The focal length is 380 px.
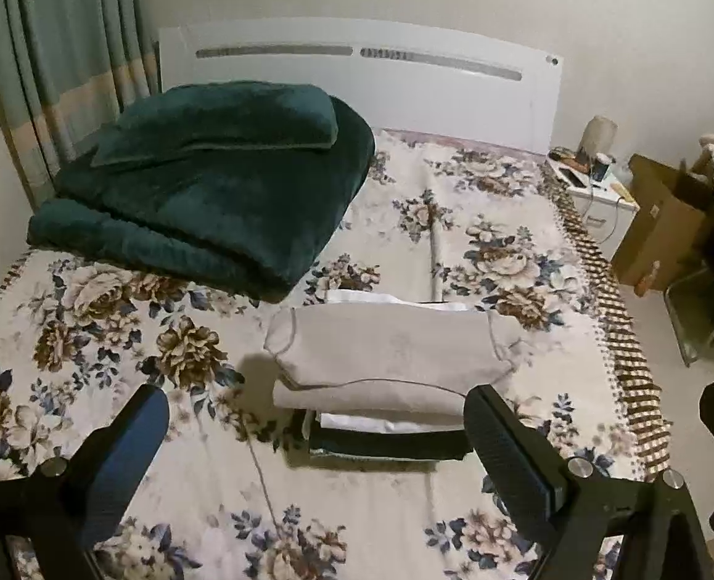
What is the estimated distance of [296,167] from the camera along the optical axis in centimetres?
90.7

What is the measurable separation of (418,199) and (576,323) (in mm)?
601

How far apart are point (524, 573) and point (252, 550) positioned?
448mm

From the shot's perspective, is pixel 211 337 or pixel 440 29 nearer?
pixel 211 337

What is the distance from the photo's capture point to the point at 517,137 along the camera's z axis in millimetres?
1534

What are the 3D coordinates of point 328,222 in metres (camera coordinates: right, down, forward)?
(-0.068, -0.166, 0.920)

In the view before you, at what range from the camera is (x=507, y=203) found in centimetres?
119.7

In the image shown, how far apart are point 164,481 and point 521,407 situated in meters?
0.673

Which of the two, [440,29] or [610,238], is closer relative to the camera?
[440,29]

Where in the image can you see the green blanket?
(213,182)

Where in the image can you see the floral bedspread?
(250,539)

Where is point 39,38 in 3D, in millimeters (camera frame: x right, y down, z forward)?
(-1021, -839, 696)

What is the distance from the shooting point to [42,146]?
2.929 feet

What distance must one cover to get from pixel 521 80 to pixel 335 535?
1.741 metres

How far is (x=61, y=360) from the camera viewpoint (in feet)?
2.053

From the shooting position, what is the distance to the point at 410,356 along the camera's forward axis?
0.518m

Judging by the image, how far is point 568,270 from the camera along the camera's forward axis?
97.5 cm

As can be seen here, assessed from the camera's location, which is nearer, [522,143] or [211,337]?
[211,337]

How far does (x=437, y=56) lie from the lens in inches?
53.37

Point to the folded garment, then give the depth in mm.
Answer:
[389, 360], 510 mm
